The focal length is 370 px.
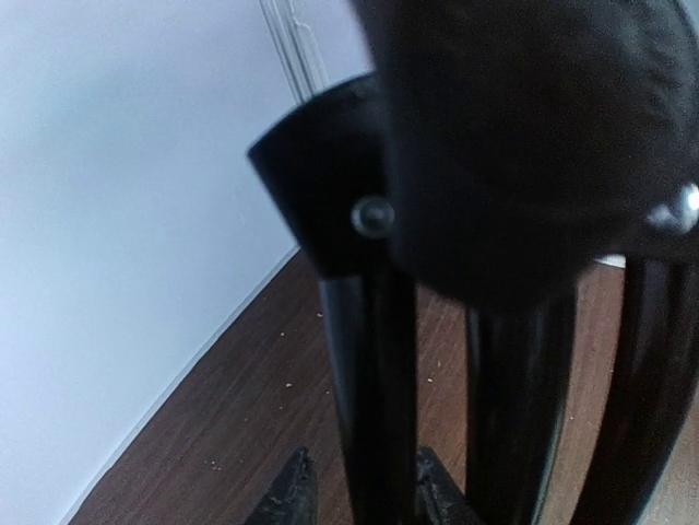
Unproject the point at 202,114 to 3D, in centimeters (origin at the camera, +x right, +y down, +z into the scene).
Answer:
(-22.2, -22.6, 45.7)

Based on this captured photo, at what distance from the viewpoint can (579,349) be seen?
0.362 meters

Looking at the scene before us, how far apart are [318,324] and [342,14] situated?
0.457 metres

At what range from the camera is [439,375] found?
39.4 centimetres

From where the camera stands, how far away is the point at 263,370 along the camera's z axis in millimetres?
463

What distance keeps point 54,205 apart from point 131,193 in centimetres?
10.6

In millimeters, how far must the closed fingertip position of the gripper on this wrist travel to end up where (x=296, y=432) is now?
326

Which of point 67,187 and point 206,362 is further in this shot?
point 206,362

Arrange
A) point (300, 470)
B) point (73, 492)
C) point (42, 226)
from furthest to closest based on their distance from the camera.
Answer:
point (73, 492) > point (42, 226) > point (300, 470)

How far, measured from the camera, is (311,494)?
0.071 m

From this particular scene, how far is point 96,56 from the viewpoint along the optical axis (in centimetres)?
31.2

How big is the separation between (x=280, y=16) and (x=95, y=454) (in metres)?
0.730

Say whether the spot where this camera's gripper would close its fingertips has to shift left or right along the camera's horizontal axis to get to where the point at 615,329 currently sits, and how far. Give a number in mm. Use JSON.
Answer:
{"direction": "right", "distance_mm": 305}

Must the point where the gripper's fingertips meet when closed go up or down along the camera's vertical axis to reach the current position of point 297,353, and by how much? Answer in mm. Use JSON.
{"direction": "down", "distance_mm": 52}

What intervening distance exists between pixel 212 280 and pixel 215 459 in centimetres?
26.7

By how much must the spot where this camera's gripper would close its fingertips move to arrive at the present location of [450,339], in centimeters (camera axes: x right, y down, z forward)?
(10.8, 2.6, 33.1)

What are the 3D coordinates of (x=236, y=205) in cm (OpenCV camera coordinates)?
(-19.0, -10.6, 54.2)

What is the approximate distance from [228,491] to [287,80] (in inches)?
24.18

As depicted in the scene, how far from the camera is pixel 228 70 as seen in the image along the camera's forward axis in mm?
469

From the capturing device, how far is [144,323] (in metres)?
0.449

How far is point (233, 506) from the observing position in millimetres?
331

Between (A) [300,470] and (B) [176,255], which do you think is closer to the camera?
(A) [300,470]

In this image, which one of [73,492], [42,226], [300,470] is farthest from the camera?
[73,492]

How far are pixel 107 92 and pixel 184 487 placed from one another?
0.488m

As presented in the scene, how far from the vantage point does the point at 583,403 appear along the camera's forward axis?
31.7 cm

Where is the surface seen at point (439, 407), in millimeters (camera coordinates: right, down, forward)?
(86, 142, 367)

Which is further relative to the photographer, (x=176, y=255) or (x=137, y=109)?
(x=176, y=255)
